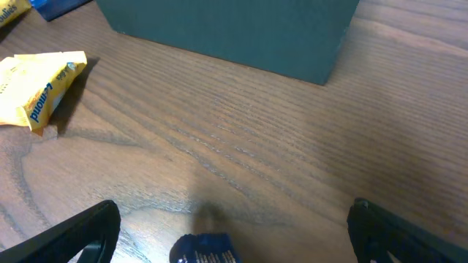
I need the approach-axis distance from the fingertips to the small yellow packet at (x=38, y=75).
10.4 cm
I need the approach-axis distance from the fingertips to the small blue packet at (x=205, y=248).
1.1 cm
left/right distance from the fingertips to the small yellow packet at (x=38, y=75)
Left by 14.5 cm
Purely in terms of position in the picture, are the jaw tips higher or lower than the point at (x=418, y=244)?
Higher
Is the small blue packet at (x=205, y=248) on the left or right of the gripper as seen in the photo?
Left
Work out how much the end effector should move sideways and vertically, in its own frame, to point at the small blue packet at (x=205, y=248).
Left by 1.3 cm, then down by 3.2 cm
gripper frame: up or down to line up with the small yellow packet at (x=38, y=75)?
Up
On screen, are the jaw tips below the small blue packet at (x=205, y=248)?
No
